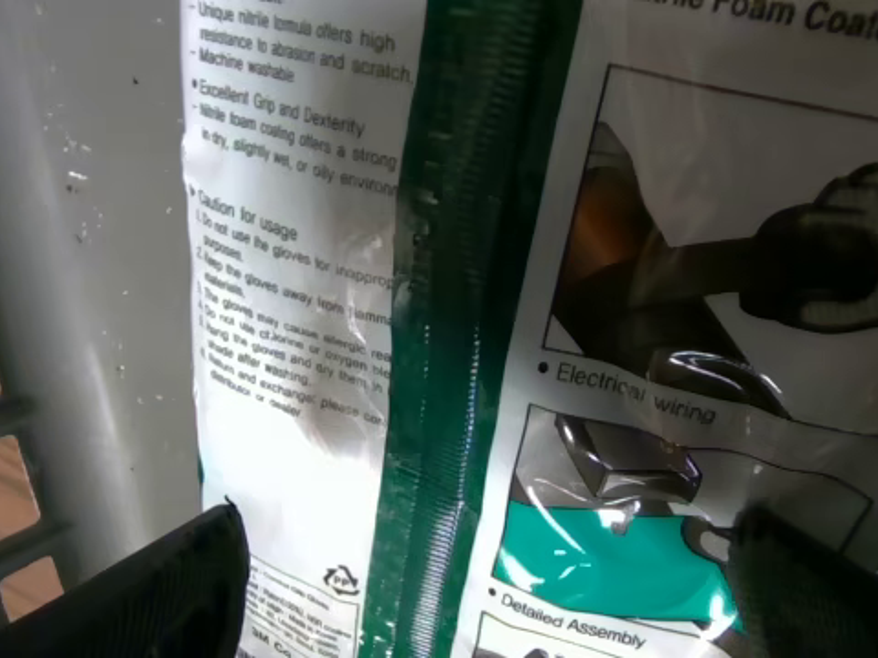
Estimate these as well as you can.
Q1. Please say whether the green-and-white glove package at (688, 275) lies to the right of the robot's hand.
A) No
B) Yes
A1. B

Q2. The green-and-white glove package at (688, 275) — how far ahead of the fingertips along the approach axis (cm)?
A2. 1.0 centimeters.

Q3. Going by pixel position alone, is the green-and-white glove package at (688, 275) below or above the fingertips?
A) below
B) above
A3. B

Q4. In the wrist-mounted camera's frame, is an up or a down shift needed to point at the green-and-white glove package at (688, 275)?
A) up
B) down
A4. A

